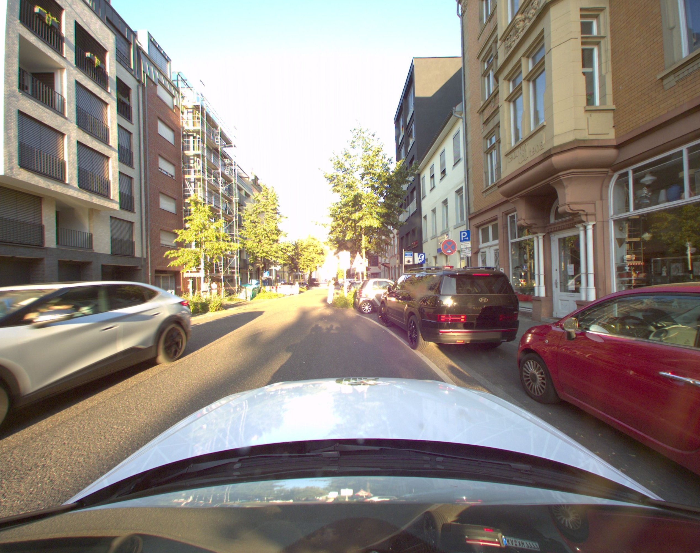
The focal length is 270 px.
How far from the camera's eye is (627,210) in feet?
20.0

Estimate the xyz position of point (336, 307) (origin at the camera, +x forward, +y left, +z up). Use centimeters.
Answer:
(1495, 73, -170)

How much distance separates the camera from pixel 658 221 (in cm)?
972

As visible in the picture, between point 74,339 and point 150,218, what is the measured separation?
19.5 metres

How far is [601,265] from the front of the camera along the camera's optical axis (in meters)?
6.56

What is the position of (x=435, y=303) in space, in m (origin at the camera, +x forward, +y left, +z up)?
(4.78, -1.54, -0.47)

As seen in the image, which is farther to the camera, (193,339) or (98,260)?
(98,260)

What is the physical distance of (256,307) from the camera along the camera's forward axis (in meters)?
16.7

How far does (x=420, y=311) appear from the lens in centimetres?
531

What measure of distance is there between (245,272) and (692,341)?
3794cm

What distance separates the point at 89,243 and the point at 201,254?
5708 millimetres

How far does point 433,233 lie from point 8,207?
71.9ft

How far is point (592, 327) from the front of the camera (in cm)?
266

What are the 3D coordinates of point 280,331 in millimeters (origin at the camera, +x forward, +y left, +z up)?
(7852, 2020, -1597)

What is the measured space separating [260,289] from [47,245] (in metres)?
14.8

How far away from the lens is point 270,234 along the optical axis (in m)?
25.6

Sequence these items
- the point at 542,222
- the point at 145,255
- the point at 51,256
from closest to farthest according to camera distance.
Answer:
1. the point at 542,222
2. the point at 51,256
3. the point at 145,255

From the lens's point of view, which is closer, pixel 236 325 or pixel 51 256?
pixel 236 325

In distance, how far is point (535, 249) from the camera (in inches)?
334

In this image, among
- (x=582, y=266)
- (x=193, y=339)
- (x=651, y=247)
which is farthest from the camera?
(x=651, y=247)

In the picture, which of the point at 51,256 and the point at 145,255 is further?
the point at 145,255

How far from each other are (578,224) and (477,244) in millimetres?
6291

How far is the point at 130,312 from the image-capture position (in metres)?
4.31
